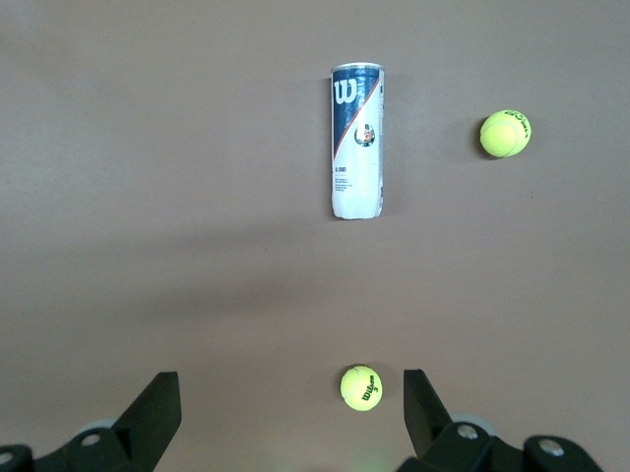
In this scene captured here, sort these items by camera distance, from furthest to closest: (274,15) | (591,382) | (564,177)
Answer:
(591,382)
(564,177)
(274,15)

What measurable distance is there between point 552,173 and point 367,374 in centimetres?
43.4

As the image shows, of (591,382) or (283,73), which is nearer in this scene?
(283,73)

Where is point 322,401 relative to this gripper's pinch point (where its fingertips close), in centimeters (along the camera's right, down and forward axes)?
(2.0, 22.9, 50.3)

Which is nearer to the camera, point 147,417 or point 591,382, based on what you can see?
point 147,417

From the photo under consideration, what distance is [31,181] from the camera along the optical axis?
60.0 centimetres

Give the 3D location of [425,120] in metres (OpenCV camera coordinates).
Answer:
(0.166, -0.180, 0.583)

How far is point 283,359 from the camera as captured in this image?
65.3cm

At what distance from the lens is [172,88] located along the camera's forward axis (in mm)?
575

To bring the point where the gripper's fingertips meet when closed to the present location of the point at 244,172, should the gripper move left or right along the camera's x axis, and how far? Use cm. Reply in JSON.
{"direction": "left", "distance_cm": 10.3}

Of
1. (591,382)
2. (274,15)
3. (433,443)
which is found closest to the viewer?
(433,443)

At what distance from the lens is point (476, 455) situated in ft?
0.309

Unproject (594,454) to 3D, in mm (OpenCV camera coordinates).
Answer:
(500, 393, 683)

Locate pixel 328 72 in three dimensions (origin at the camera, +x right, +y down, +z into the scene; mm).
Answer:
(16, -249, 571)

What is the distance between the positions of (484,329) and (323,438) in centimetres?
34.3

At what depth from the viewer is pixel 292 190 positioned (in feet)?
1.979

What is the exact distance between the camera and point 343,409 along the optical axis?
0.670 m

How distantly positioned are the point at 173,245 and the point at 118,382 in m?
0.271

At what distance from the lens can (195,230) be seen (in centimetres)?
61.4

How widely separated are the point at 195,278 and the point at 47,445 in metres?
0.427

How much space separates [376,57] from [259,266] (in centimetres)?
37.2

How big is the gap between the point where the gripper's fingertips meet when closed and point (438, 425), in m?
0.069

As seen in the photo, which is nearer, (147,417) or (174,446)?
(147,417)

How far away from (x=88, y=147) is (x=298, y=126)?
331 mm

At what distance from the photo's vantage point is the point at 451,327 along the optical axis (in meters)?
0.642

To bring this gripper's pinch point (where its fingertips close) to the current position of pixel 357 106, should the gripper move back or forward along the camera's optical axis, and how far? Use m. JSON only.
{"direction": "forward", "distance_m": 0.349}

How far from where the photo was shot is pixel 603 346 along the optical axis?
646 mm
